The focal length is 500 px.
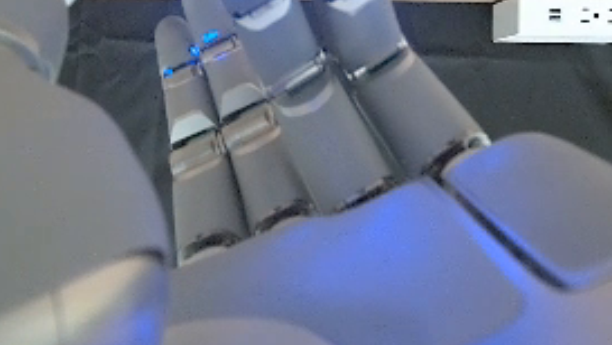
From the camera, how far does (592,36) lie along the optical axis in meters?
0.579

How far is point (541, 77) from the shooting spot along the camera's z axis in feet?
2.069

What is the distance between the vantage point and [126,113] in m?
0.611

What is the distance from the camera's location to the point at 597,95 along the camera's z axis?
2.069 ft

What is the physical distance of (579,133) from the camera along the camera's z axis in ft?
2.083

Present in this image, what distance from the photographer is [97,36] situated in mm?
594
